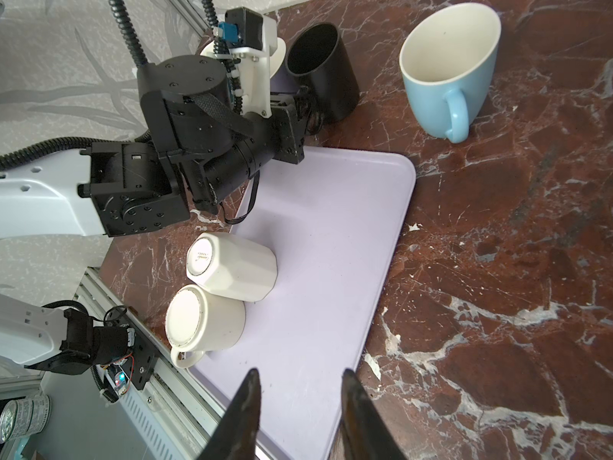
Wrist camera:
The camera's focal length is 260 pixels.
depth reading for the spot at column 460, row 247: 29.0 cm
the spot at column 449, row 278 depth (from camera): 28.6 cm
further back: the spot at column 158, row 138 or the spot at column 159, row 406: The spot at column 159, row 406
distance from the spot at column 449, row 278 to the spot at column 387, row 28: 38.1 cm
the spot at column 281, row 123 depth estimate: 29.5 cm
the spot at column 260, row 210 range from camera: 44.0 cm
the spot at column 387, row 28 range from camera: 42.5 cm
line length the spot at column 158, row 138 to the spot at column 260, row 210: 23.4 cm
